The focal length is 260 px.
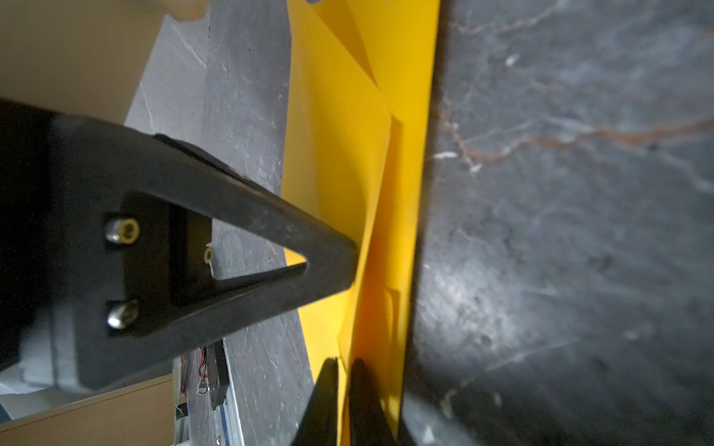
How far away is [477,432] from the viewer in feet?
0.207

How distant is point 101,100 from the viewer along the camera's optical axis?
0.085 metres

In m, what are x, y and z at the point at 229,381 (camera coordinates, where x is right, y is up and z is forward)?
(-0.139, -0.161, 0.275)

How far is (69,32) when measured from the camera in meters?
0.068

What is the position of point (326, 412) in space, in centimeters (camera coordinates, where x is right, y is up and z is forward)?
(-0.8, -4.6, 6.7)

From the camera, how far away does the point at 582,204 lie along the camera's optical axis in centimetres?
4.8

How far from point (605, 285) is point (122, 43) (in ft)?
0.460

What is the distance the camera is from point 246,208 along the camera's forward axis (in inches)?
2.76

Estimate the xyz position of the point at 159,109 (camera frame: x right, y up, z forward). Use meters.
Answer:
(-0.349, 0.189, 0.442)

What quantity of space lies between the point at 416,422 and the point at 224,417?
12.15 inches

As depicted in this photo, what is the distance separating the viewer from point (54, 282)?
0.058 meters

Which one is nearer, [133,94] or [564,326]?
[564,326]

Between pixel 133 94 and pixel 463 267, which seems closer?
pixel 463 267

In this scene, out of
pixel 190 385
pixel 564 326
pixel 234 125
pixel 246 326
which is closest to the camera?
pixel 564 326

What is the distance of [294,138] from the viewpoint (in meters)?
0.135

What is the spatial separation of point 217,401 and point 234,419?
44 mm

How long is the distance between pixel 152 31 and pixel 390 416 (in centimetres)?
14.6

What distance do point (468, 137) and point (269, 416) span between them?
203 millimetres

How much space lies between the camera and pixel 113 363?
2.52 inches

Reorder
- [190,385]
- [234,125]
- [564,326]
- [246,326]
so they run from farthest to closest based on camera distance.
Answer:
[190,385] > [234,125] > [246,326] > [564,326]

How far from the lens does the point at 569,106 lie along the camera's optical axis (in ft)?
0.160

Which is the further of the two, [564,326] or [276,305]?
[276,305]

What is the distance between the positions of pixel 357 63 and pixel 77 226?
9.0 cm
